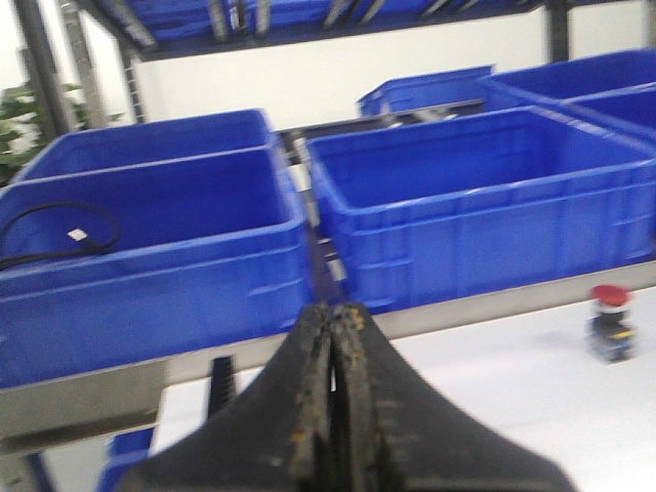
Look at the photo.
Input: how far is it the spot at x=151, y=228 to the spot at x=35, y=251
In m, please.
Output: Approximately 0.168m
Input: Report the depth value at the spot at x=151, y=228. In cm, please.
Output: Approximately 83.7cm
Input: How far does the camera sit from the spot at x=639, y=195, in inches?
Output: Approximately 25.2in
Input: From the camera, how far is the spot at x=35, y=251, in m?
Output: Approximately 0.742m
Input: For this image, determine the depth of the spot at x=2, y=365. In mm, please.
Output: Approximately 568mm
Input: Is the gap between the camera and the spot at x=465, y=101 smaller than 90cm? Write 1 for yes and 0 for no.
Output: 0
